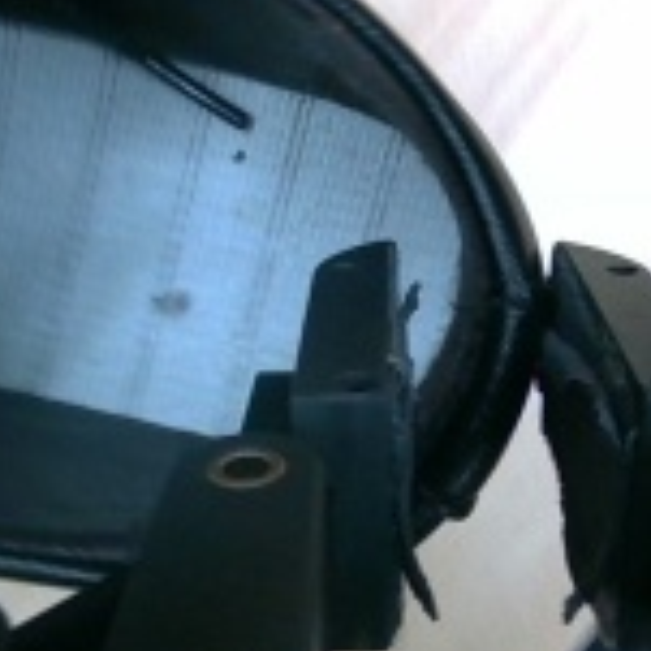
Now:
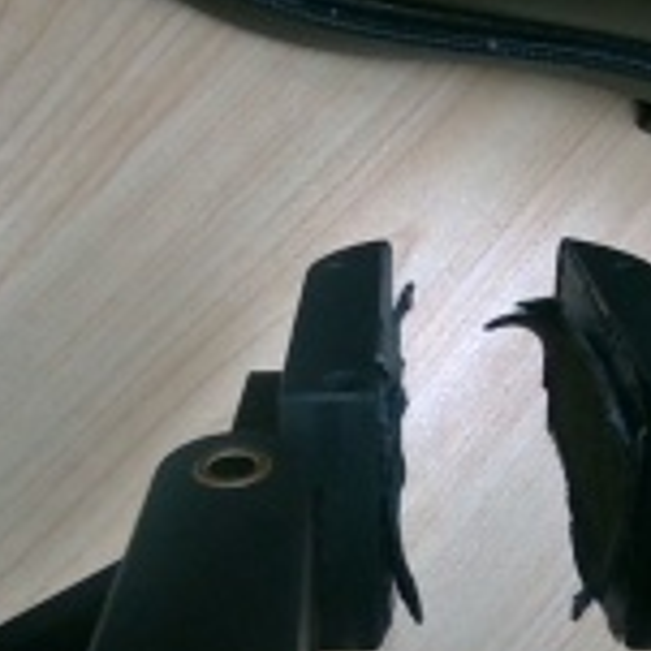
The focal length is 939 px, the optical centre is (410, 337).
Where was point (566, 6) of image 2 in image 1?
out of view
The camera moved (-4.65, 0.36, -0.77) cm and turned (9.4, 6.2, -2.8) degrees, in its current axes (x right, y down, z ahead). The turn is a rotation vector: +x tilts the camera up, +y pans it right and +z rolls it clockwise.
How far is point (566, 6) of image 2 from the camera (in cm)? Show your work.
Match in image 1: out of view, so can't triangulate
Depth ≈ 15.8 cm
